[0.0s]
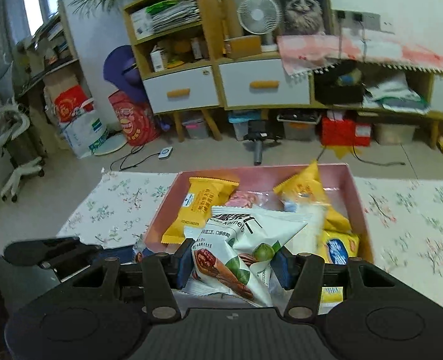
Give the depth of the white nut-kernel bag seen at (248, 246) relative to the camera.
About 123 millimeters.
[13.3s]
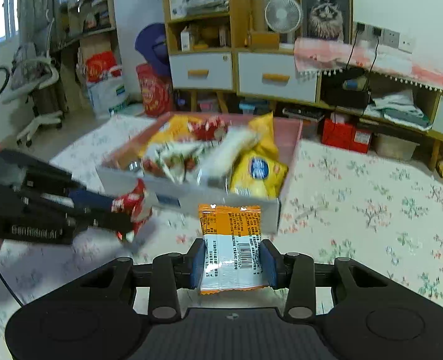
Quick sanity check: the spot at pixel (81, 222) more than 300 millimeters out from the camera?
No.
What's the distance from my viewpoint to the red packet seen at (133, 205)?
About 193 millimeters.
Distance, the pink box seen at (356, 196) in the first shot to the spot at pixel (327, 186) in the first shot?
About 77 millimeters.
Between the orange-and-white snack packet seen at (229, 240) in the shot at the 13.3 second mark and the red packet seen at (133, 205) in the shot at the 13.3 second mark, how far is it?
About 97 millimeters.
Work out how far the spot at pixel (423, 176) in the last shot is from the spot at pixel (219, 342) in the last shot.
About 425 millimeters.
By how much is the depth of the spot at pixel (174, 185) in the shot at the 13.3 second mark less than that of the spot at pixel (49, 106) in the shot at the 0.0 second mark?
1077 millimeters.
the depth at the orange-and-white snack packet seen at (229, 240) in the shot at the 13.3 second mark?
About 145 millimeters.
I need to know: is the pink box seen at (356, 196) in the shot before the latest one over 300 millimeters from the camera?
No.
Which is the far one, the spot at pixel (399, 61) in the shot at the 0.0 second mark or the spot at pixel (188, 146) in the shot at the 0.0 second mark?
The spot at pixel (188, 146) in the shot at the 0.0 second mark.
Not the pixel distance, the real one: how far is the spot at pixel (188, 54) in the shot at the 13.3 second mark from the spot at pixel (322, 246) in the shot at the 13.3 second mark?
About 1135 millimeters.
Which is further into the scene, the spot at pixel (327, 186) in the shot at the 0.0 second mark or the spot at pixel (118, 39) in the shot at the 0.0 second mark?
The spot at pixel (118, 39) in the shot at the 0.0 second mark.
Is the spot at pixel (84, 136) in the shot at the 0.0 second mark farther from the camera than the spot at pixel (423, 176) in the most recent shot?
Yes.
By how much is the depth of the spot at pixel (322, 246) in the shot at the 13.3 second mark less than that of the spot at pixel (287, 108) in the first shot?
752 millimeters.
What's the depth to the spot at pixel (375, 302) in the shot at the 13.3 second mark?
About 50 millimeters.
